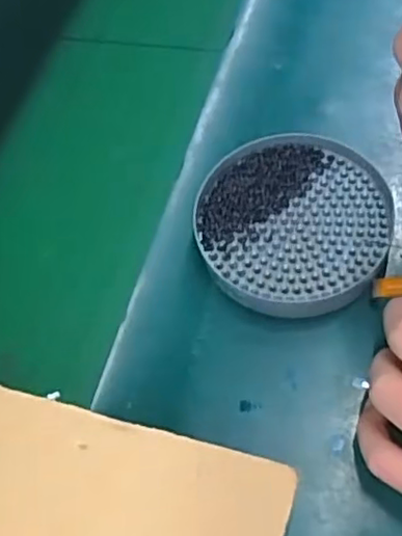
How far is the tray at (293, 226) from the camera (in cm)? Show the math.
Endpoints: (192, 226), (394, 226)
Real size ≈ 11.9 cm
Apparent size = 394 - 192 = 202 px
Focal length ≈ 650 px
Distance from the camera = focal length · real size / apparent size = 650 · 11.9 / 202 = 38.3 cm
